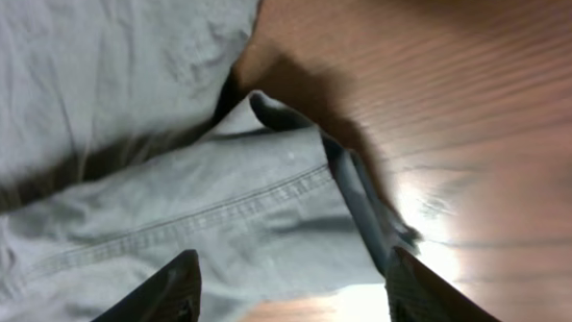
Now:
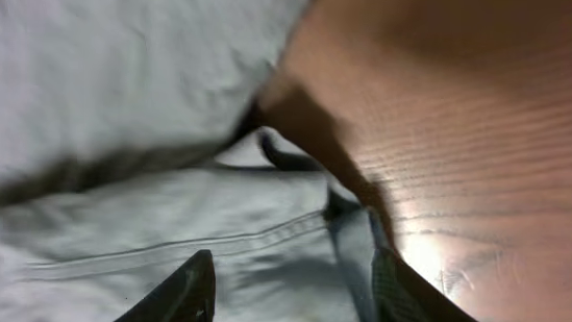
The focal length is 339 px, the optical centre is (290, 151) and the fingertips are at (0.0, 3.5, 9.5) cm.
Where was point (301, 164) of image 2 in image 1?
[292, 121]
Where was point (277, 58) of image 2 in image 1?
[250, 26]
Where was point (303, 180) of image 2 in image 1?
[298, 136]
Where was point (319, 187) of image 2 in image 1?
[314, 140]
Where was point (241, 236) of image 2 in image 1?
[253, 196]
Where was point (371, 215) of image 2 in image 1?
[353, 158]
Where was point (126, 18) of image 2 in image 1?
[108, 10]
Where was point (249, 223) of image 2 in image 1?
[258, 184]
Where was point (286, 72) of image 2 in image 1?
[259, 38]
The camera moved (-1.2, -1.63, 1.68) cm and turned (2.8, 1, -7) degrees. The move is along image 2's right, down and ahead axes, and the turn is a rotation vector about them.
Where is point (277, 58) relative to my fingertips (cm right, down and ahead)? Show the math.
Match in image 1: (250, 26)
Lens distortion: small
Without the rotation = (250, 26) rotated by (-2.8, -1, 7) degrees = (259, 40)
Parallax in x = 259 − 277 = -18 px
Pixels from centre = 259 − 290 = -31 px
Depth = (focal length × move right − pixels from centre × move ahead) / parallax = (339 × (-1.2) − (-31) × 1.68) / (-18) = (-406.8 − (-52.08)) / (-18) = -354.72 / (-18) = 19.7 cm
Right of the camera = (x − centre x) × depth / focal length = (277 − 290) × 19.7 / 339 = -0.8 cm
Down from the camera = (y − centre y) × depth / focal length = (58 − 151) × 19.7 / 339 = -5.4 cm
Offset = (right, down, depth) − fingertips = (-0.8, -5.4, 19.7) − (0.0, 3.5, 9.5) = (-0.8, -8.9, 10.2) cm
Between the fingers? no
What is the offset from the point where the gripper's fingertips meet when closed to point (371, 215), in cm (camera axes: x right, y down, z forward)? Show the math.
Match in image 1: (353, 158)
Lens distortion: small
Without the rotation = (353, 158) rotated by (-2.8, -1, 7) degrees = (345, 182)
Parallax in y = 182 − 215 = -33 px
Pixels from centre = 182 − 151 = 31 px
Depth = (focal length × move down − pixels from centre × move ahead) / parallax = (339 × (-1.63) − 31 × 1.68) / (-33) = (-552.57 − 52.08) / (-33) = -604.65 / (-33) = 18.3 cm
Right of the camera = (x − centre x) × depth / focal length = (371 − 290) × 18.3 / 339 = 4.4 cm
Down from the camera = (y − centre y) × depth / focal length = (215 − 151) × 18.3 / 339 = 3.5 cm
Offset = (right, down, depth) − fingertips = (4.4, 3.5, 18.3) − (0.0, 3.5, 9.5) = (4.4, 0.0, 8.8) cm
Between the fingers? no
